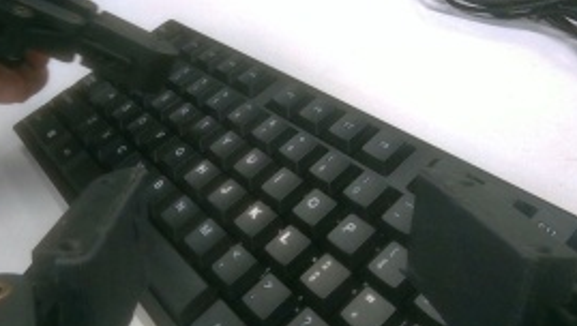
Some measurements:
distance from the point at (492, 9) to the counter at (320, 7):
108 millimetres
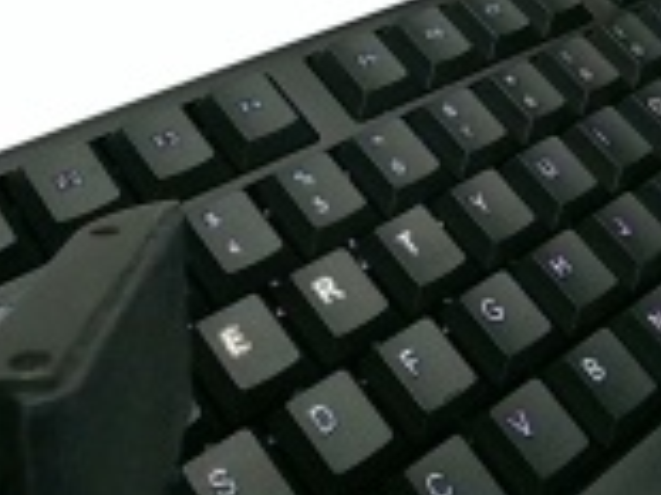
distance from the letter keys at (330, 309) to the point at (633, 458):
58 millimetres
